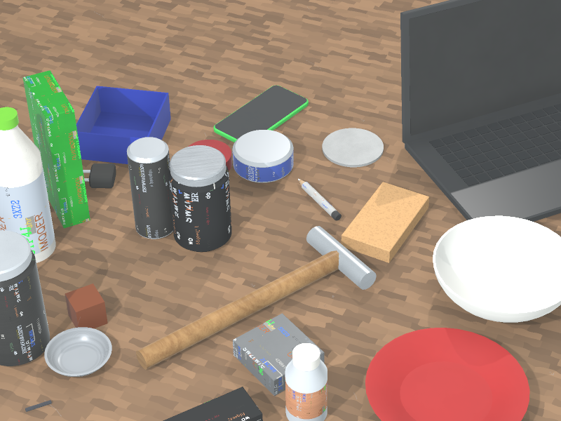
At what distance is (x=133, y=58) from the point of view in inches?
79.11

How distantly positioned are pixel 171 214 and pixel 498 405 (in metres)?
0.498

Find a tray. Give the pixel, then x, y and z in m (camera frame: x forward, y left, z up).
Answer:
[120, 121], at (1.874, 0.235, 0.131)

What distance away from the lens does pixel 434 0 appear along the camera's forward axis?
2132 millimetres

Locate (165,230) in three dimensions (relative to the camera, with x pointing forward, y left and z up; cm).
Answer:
(166.6, 15.1, -2.6)

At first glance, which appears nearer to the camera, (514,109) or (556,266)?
(556,266)

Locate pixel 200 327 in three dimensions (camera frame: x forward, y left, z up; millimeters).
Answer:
(1515, 96, -139)

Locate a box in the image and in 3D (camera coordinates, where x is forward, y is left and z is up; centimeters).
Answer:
[57,147], at (161.2, 28.2, 8.0)

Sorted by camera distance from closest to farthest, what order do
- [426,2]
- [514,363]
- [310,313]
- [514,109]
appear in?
[514,363] → [310,313] → [514,109] → [426,2]

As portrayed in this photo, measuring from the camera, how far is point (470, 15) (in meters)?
1.746

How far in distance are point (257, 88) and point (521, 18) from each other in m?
0.414

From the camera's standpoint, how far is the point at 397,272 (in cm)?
161.8

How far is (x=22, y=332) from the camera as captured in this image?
1.468m

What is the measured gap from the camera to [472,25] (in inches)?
69.11

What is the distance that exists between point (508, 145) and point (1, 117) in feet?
2.337

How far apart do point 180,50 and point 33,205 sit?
0.526 m

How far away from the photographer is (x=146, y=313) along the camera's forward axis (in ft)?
5.147

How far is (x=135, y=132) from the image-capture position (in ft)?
6.076

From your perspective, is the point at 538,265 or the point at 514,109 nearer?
the point at 538,265
